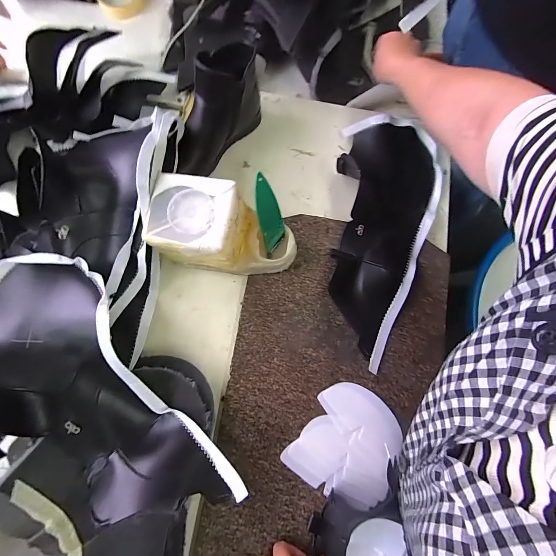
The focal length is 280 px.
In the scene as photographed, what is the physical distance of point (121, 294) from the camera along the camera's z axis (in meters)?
0.45

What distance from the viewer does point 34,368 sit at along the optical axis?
0.35m

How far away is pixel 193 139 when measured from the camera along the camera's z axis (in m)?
0.47

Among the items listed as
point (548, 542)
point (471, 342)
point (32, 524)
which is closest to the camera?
point (548, 542)

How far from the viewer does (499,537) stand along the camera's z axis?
169 millimetres

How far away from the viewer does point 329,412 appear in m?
0.45

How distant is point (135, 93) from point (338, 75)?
409 mm

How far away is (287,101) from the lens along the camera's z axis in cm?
56.6

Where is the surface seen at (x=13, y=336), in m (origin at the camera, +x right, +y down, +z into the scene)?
(-0.335, 0.074, 0.361)

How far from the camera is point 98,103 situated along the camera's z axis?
512mm

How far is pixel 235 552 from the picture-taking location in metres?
0.41

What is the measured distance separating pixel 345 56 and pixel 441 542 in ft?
2.50

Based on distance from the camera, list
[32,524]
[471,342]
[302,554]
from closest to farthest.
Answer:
1. [471,342]
2. [32,524]
3. [302,554]

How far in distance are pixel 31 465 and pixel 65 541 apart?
101 mm

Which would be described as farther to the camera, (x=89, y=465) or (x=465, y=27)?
(x=465, y=27)

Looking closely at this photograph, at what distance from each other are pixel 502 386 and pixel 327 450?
11.59 inches

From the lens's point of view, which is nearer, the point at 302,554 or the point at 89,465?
the point at 89,465

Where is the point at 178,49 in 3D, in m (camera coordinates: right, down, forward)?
(-0.189, -0.433, 0.540)

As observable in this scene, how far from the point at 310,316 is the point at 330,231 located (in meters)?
0.15

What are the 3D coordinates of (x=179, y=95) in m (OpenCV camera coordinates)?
(-0.191, -0.356, 0.554)

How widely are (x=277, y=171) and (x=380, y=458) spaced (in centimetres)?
51.3

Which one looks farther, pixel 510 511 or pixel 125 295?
pixel 125 295

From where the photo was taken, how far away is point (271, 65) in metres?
0.61
